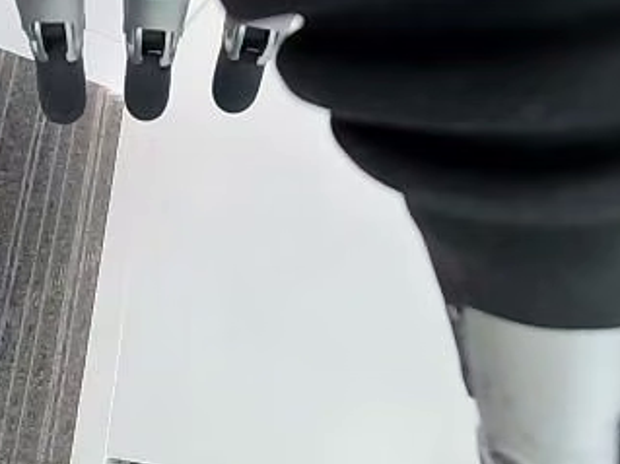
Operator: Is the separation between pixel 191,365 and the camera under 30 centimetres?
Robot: no
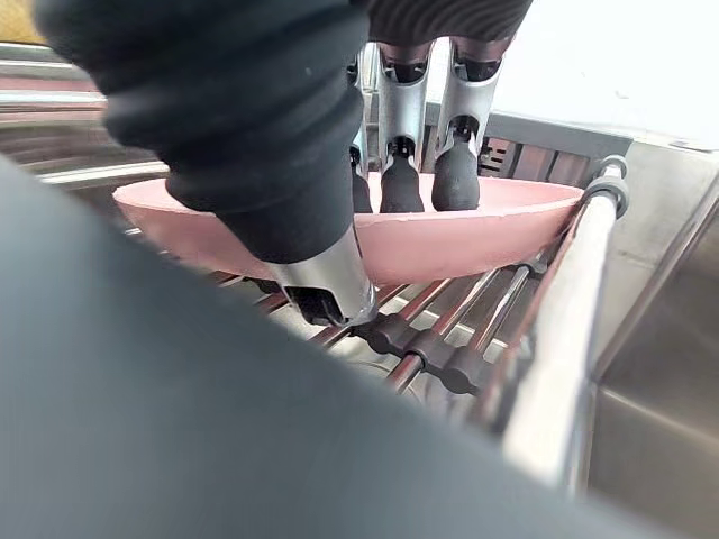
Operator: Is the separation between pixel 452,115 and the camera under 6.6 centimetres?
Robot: no
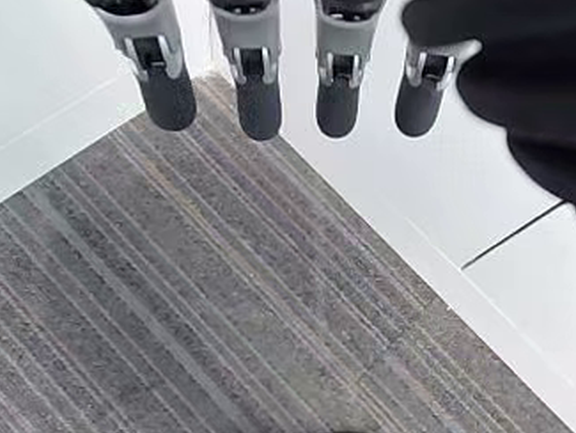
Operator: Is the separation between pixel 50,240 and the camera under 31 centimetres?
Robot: no
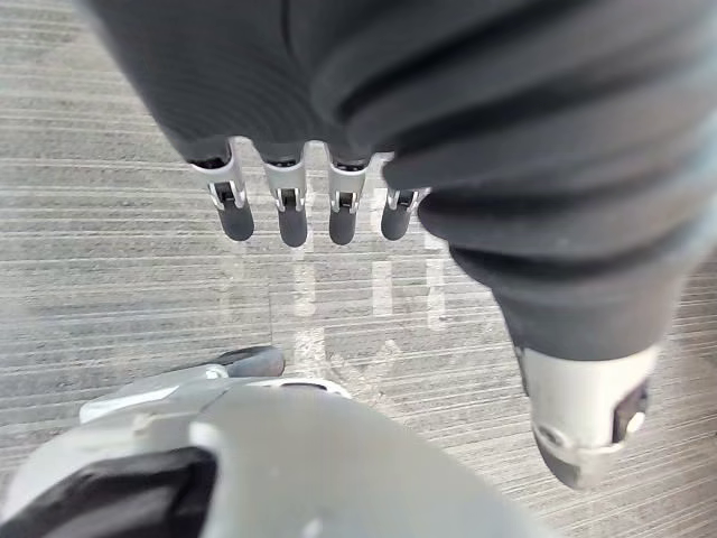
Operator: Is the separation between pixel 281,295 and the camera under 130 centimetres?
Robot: yes
